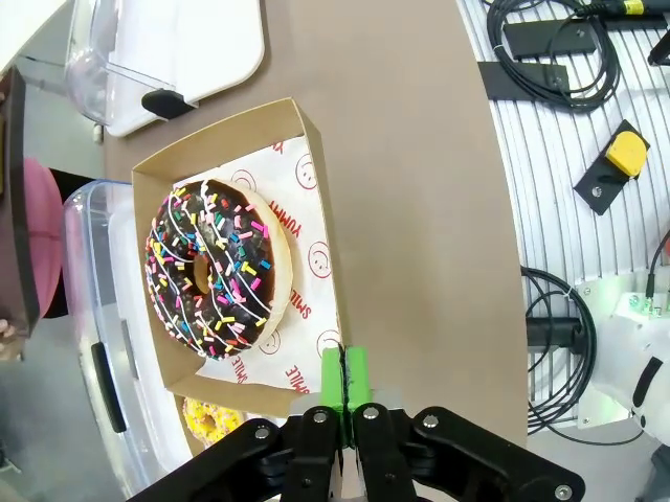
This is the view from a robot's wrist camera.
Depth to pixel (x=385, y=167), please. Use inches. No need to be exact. approx. 16 in
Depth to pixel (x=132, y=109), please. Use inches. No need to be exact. approx. 18 in
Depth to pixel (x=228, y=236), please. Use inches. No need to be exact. approx. 7 in
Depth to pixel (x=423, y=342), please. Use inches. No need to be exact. approx. 16 in
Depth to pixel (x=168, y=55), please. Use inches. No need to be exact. approx. 20 in
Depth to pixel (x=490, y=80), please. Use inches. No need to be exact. approx. 19 in
